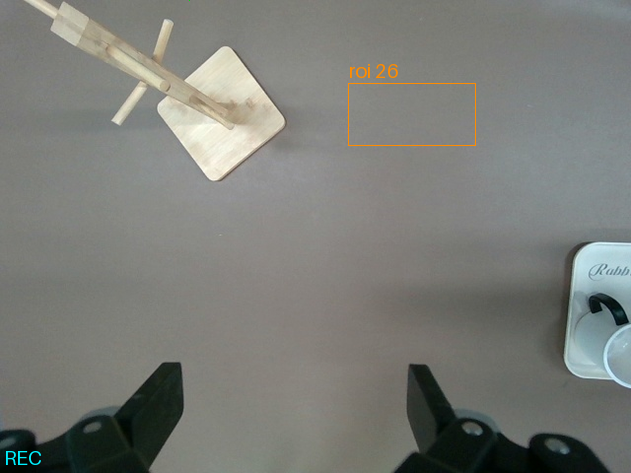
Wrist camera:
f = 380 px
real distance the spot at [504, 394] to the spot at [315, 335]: 33 cm.
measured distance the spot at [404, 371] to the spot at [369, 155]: 37 cm.
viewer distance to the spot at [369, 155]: 62 cm.
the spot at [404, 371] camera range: 65 cm.
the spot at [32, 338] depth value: 72 cm.
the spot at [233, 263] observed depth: 66 cm.
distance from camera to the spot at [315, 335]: 66 cm.
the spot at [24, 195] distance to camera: 69 cm.
